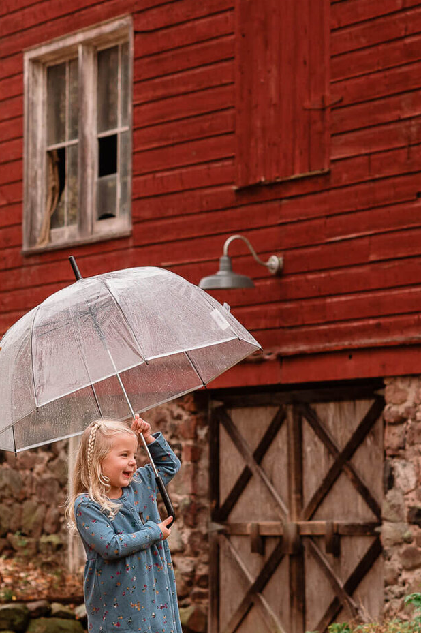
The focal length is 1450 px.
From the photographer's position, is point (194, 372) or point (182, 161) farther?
point (182, 161)

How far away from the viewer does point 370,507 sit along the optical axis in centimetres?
1121

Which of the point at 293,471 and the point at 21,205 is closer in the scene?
the point at 293,471

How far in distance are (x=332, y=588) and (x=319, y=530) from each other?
46 cm

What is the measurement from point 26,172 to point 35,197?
279 mm

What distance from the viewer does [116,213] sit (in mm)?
13812

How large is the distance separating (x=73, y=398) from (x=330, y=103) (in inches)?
205

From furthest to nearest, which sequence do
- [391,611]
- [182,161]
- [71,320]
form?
[182,161]
[391,611]
[71,320]

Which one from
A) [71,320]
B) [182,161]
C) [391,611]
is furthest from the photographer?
[182,161]

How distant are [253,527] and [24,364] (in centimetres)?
635

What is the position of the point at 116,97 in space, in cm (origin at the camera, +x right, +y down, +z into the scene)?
(-91, -211, 1393)

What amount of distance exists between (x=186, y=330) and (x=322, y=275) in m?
5.27

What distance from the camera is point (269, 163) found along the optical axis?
11.9 m

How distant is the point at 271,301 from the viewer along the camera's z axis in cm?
1187

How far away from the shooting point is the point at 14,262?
1486 cm

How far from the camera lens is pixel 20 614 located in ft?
41.5

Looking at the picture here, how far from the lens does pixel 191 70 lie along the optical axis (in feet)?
41.8

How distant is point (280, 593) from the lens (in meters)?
12.1

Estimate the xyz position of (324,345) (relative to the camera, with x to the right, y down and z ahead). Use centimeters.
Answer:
(89, 23, 1138)

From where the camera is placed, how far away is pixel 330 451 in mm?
11646

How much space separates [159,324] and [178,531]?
7.07 metres

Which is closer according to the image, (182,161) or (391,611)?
(391,611)

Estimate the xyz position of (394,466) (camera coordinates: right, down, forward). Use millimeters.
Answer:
(1365, 1111, 10882)
